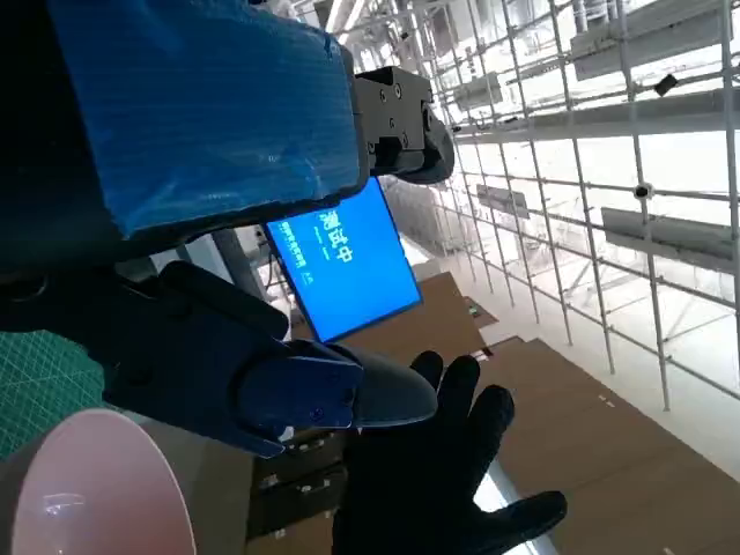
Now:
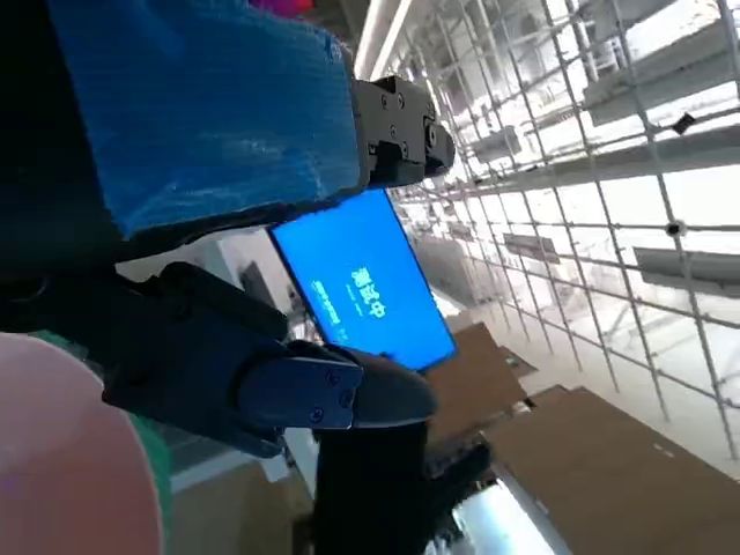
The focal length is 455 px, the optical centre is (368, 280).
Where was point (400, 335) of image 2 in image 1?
[366, 282]
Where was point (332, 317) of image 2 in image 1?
[298, 259]
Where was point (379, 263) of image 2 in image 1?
[349, 207]
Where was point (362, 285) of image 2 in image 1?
[331, 228]
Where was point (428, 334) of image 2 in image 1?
[394, 282]
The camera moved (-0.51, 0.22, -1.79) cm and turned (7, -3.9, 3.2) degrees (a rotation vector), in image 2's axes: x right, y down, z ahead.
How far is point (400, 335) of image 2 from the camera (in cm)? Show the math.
Same point in image 1: (366, 282)
Lens distortion: small
Without the rotation = (366, 282) rotated by (-7, 3.9, -3.2) degrees = (399, 337)
Parallax in y = 337 - 335 = 2 px, too small to triangulate
Estimated depth ≈ 132.9 cm
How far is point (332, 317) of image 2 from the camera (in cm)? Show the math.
Same point in image 1: (298, 259)
Lens distortion: small
Without the rotation = (298, 259) rotated by (-7, 3.9, -3.2) degrees = (330, 318)
Parallax in x = 330 - 332 = -2 px, too small to triangulate
Estimated depth ≈ 128.3 cm
